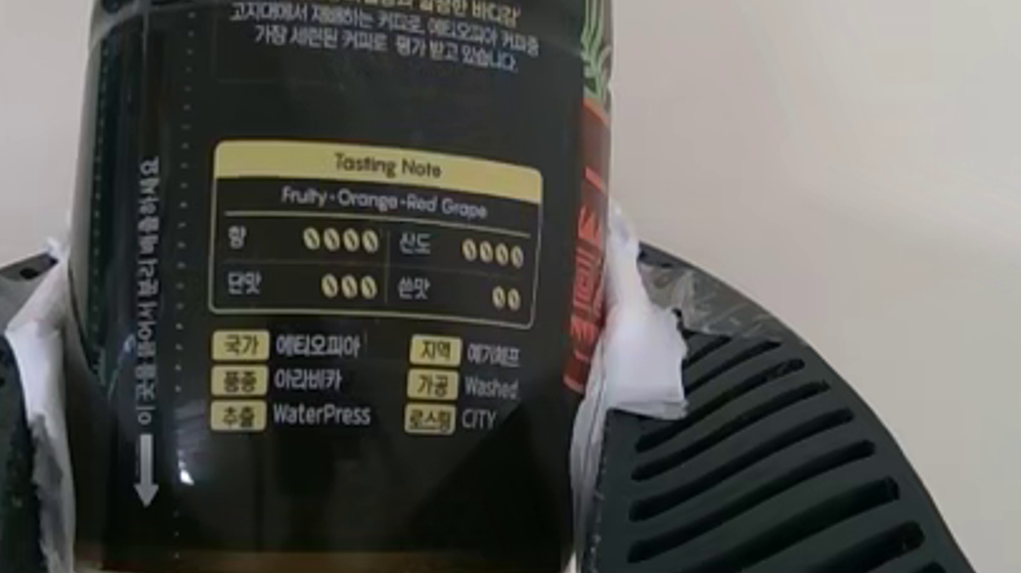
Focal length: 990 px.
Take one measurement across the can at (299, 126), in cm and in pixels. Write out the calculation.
True size ≈ 5.5 cm
Opposite edges: (83, 123), (606, 132)
Size in the image = sqrt((606 - 83)^2 + (132 - 123)^2) = 523 px
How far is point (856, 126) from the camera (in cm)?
20.9
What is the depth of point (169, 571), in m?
0.090
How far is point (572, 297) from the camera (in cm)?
10.0
